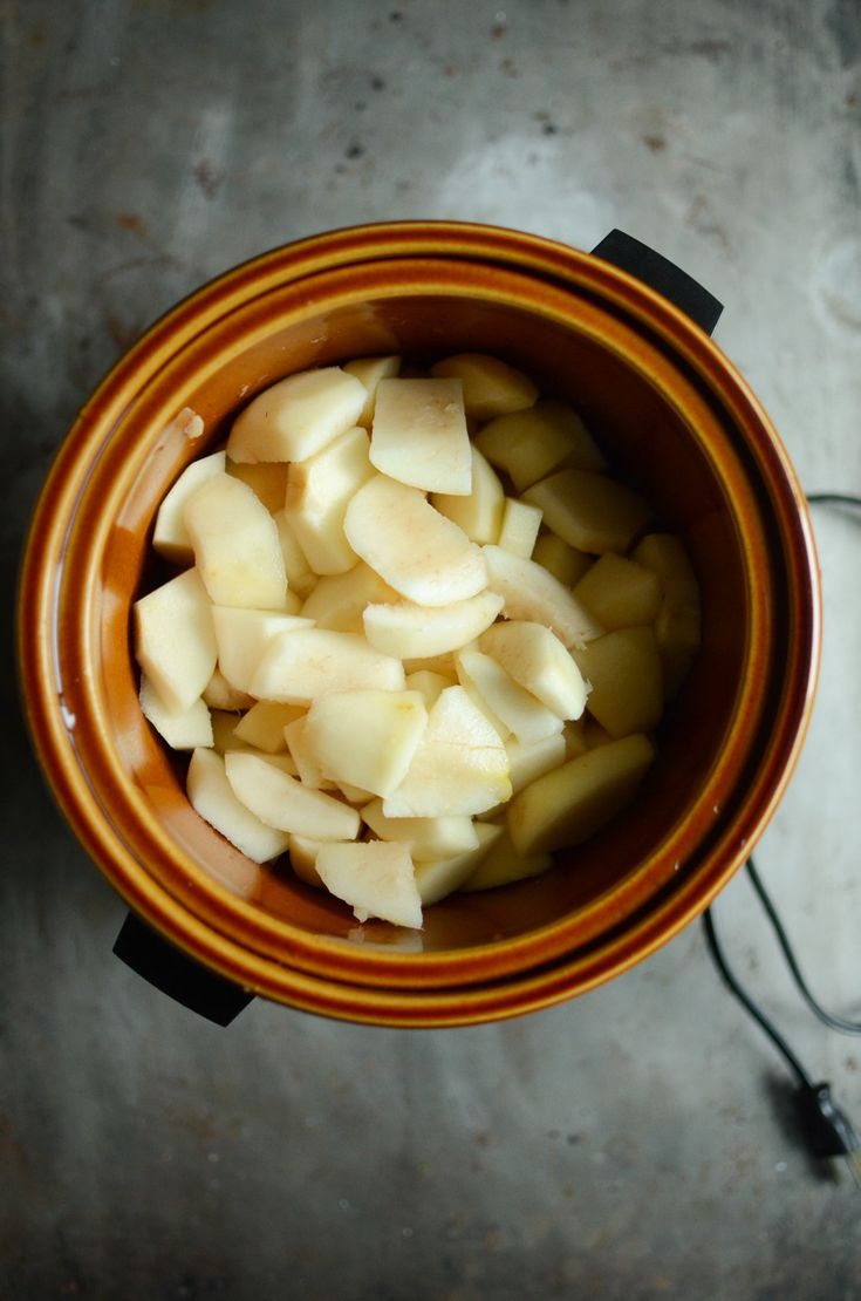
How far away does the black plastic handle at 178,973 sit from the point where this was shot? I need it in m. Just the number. 0.551
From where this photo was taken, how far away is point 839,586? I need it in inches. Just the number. 27.5
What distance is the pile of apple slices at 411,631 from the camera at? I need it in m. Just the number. 0.558
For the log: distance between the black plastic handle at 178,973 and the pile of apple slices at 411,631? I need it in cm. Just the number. 14.2
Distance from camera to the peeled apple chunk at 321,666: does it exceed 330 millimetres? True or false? True
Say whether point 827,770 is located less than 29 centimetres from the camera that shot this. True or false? False
